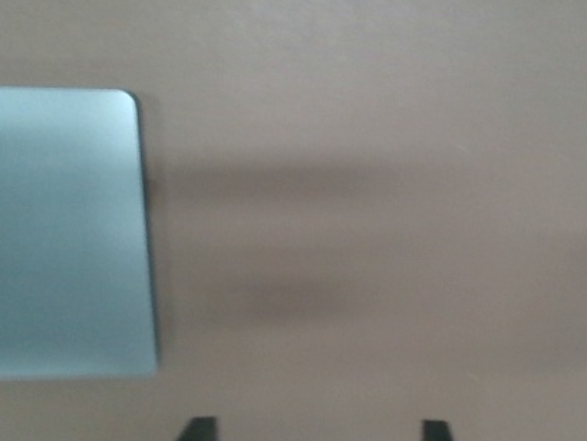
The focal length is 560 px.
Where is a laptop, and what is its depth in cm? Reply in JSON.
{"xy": [26, 275], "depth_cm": 39.5}
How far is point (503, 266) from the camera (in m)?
0.44
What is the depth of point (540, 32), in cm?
38.9
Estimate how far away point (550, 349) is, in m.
0.46
